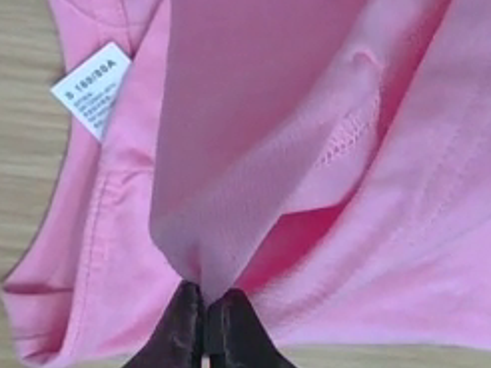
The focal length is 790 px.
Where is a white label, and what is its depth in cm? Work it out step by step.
Position in the image: (88, 91)
Opposite edges: (74, 115), (130, 61)
Size in the image = sqrt((130 - 74)^2 + (115 - 61)^2) = 78 px
True size ≈ 3.0 cm
Depth = focal length * true size / size in the image = 790 * 3.0 / 78 = 30.4 cm
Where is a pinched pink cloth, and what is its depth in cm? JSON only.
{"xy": [488, 17], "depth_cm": 21.5}
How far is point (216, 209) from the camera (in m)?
0.161
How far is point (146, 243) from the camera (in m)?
0.319
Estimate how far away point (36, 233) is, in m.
0.319
